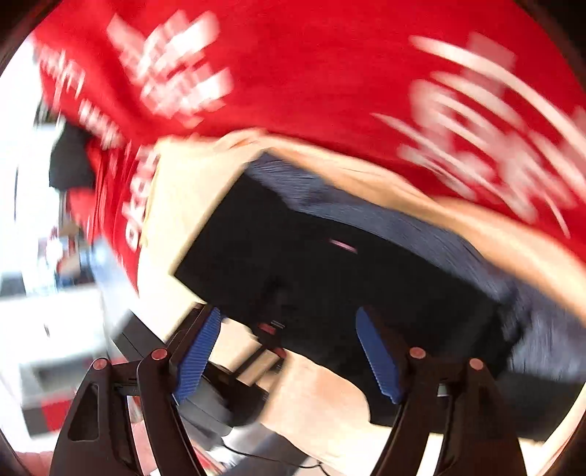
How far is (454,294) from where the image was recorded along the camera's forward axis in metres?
0.18

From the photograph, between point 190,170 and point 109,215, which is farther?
point 109,215

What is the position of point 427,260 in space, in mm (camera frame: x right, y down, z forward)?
(139, 12, 199)

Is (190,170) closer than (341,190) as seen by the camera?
No

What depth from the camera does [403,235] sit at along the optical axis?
212mm

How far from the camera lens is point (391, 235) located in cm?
21.8

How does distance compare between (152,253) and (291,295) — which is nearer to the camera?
(291,295)

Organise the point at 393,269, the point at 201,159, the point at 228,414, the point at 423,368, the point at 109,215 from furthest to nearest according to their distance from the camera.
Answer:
the point at 109,215, the point at 201,159, the point at 393,269, the point at 228,414, the point at 423,368

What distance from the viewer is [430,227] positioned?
0.648 feet

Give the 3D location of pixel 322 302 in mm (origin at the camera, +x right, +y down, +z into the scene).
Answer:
(37, 61, 245)

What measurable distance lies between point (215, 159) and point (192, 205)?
8.6 centimetres

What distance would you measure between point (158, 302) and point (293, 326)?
1.128 ft

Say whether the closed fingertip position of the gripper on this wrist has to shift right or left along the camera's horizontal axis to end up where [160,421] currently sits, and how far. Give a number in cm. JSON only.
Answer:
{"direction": "left", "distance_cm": 3.9}

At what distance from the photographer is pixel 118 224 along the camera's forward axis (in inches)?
23.23

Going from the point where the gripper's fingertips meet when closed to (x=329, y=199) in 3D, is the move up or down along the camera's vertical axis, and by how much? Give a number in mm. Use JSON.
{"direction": "up", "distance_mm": 92}

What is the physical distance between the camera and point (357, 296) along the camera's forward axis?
0.23m

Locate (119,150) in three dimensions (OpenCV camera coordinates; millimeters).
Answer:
(-613, -352, 594)

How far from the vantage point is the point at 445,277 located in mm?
188

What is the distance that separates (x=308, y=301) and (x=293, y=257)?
2.07 inches

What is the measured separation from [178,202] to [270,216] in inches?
8.11

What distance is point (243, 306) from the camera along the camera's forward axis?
10.13 inches

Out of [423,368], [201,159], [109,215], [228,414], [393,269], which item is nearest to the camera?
[423,368]

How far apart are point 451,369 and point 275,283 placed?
0.21 metres

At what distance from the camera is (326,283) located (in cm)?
24.5

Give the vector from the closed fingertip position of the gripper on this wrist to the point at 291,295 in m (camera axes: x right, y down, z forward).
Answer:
(0.001, 0.018, 0.126)

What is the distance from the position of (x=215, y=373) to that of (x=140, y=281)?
0.43 metres

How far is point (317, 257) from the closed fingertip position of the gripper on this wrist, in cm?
12.8
